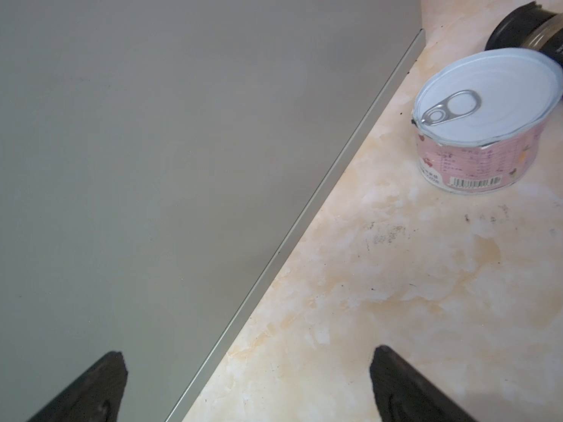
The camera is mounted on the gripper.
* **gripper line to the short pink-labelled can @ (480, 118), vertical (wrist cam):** up by 6.6 cm
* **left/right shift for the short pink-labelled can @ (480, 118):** right by 15.5 cm
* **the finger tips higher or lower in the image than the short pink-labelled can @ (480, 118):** lower
